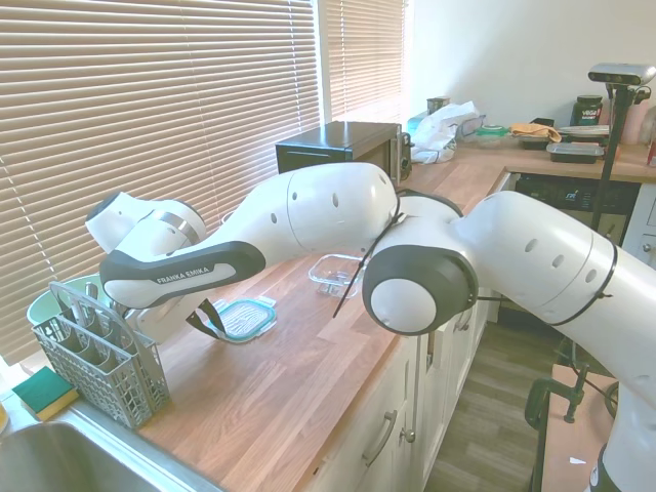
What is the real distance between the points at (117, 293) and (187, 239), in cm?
12.1
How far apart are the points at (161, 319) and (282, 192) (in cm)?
40.1
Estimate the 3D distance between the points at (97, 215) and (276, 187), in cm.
30.8
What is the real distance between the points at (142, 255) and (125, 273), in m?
0.031
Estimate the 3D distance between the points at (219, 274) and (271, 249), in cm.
7.4
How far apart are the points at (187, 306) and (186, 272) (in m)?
0.277
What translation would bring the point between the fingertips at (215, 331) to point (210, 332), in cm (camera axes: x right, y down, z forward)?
-0.4, -0.3, -2.3
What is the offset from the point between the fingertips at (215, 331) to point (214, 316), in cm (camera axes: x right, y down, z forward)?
0.4, -3.6, -2.3
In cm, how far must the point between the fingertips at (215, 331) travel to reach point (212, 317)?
4.4
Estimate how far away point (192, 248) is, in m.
0.509
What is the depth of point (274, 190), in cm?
48.6
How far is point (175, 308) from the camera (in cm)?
74.2
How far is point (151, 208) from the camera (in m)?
0.614
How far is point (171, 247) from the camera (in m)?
0.583
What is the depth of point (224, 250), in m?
0.483
